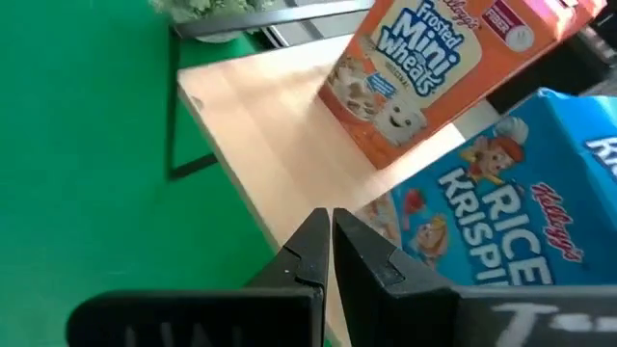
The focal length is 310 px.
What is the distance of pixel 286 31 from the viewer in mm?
455

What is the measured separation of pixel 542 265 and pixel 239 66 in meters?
0.190

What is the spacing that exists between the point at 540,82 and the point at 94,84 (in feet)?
7.932

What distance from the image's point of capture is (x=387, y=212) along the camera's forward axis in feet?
0.499

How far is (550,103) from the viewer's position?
0.089m

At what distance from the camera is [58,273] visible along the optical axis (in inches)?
9.50

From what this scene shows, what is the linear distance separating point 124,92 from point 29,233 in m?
0.159

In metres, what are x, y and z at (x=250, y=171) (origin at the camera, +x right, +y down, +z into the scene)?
(-0.032, -0.001, 0.178)

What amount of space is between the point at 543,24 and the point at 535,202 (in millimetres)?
75

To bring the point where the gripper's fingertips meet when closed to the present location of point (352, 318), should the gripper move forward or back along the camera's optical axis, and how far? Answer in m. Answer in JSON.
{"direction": "back", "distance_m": 0.030}

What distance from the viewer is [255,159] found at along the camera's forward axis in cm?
18.3

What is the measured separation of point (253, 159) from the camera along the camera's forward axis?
0.182 meters

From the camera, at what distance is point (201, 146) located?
1.099 ft

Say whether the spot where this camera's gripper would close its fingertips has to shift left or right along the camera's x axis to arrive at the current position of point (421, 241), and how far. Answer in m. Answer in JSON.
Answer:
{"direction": "right", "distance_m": 0.037}

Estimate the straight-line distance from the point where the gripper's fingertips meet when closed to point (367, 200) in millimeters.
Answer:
97

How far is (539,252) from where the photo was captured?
0.090m

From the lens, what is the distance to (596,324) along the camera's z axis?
0.119 ft

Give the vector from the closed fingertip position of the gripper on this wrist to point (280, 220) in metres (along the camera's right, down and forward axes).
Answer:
(-0.025, 0.008, 0.063)

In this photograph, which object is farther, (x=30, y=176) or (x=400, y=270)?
(x=30, y=176)

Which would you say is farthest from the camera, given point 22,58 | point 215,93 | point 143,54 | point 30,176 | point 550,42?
point 143,54

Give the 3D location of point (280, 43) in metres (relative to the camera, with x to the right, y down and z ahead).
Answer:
(-0.037, -0.175, 0.428)

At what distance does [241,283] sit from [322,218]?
0.225 metres

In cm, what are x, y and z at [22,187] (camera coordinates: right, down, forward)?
(-23.5, 1.3, 25.6)

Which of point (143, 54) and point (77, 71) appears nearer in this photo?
point (77, 71)

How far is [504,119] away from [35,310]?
314mm

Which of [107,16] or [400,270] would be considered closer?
[400,270]

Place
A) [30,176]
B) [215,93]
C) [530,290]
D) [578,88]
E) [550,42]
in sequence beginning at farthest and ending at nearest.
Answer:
[578,88] → [30,176] → [215,93] → [550,42] → [530,290]
